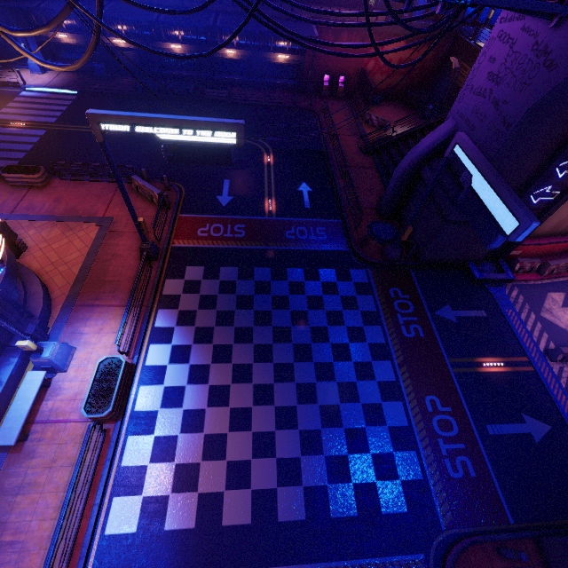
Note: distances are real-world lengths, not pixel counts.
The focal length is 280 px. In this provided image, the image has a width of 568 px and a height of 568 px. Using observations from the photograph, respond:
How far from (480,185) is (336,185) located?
38.5ft

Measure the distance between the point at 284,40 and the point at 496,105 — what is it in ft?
76.5

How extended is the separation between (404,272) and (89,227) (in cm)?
1833

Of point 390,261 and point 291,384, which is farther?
point 390,261

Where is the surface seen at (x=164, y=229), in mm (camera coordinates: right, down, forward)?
(-7001, -3201, 16656)

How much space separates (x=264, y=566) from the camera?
8.85m

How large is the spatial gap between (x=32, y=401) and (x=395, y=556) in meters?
13.5

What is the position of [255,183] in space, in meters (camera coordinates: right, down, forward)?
(-2.07, -7.23, 20.39)

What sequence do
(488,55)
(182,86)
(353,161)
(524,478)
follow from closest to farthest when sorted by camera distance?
(524,478) < (488,55) < (353,161) < (182,86)

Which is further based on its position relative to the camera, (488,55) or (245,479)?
(488,55)

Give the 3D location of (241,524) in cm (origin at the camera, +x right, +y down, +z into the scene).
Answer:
(-139, 796, 938)

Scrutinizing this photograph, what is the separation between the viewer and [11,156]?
64.5 feet

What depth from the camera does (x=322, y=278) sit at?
15820 mm

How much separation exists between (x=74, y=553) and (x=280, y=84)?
3636 centimetres

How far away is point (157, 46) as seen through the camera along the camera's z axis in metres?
26.6

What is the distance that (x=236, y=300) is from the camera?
47.5 ft

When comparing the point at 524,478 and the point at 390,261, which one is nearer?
the point at 524,478

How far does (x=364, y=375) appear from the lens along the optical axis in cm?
1274

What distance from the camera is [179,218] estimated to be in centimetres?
1756

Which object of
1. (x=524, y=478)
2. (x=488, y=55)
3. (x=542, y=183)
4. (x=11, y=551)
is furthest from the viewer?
(x=542, y=183)

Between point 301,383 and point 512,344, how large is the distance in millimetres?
11104

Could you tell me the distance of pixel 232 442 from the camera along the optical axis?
423 inches

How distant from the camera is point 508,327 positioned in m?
15.0
